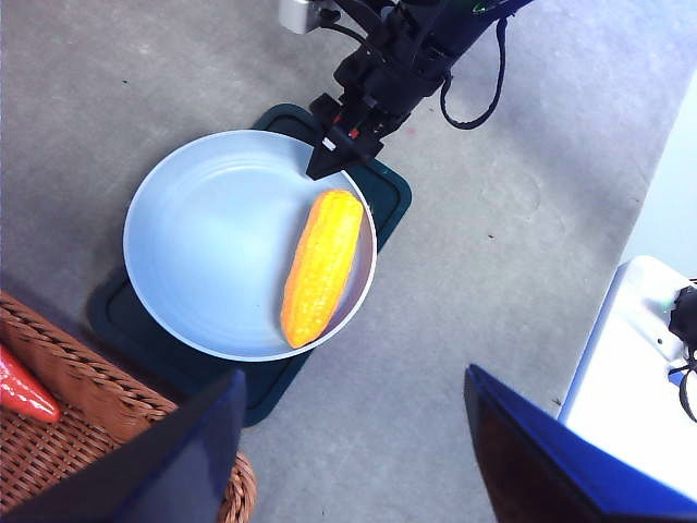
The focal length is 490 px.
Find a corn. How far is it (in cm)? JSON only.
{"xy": [321, 266], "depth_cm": 39.8}
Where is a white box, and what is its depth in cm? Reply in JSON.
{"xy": [637, 371], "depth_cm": 47.1}
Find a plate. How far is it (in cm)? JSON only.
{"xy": [208, 245], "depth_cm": 42.8}
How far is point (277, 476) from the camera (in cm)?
38.1
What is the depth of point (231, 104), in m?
0.486
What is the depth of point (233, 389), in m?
0.111
